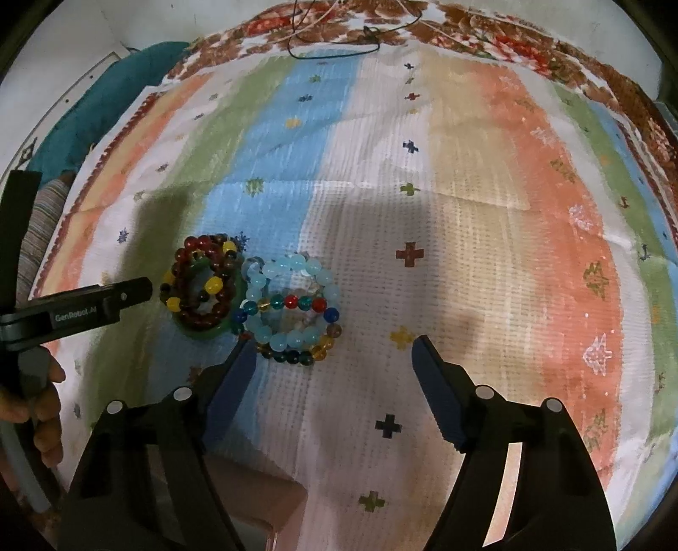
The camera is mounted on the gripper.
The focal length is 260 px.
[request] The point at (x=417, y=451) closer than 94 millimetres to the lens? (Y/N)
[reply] N.
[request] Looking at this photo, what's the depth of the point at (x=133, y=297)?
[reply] Approximately 140 millimetres.
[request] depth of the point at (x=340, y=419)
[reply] Approximately 145 millimetres.
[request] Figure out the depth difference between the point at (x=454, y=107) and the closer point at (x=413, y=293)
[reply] Approximately 80 millimetres.
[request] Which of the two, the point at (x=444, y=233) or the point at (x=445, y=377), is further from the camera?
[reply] The point at (x=444, y=233).
